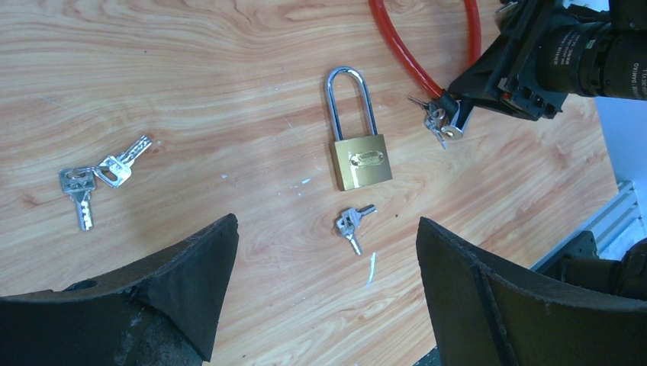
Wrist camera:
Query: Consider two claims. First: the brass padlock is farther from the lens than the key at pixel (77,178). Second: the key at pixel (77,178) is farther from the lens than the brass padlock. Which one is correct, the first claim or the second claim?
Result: The first claim.
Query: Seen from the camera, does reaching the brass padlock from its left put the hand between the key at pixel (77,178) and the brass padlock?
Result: Yes.
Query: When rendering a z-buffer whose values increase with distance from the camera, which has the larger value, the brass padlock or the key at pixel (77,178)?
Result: The brass padlock.
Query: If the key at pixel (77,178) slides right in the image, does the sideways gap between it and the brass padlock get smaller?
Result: Yes.
